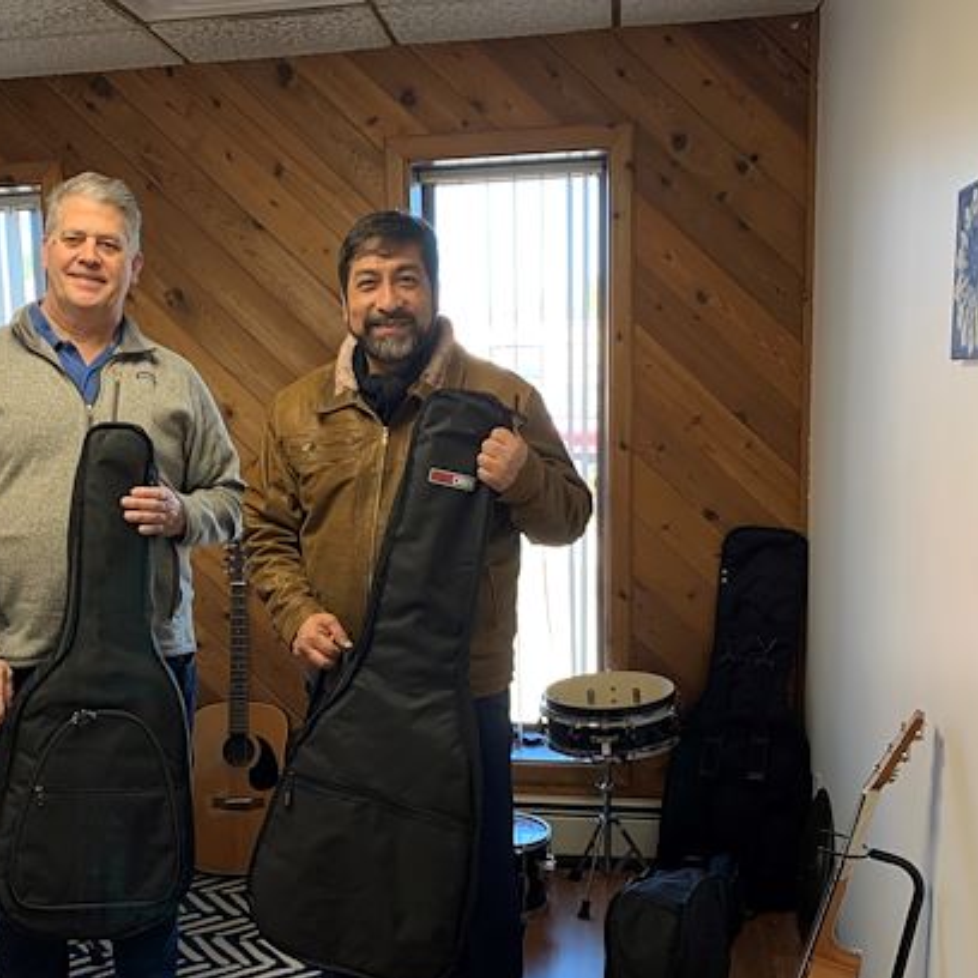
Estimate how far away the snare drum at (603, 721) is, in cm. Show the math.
Edge pixels: (541, 714), (679, 714)
Actual size ≈ 32.3 cm
Size in the image = 679 − 541 = 138 px
Focal length ≈ 1150 px
Depth = focal length × actual size ÷ size in the image = 1150 × 32.3 ÷ 138 = 269.2 cm
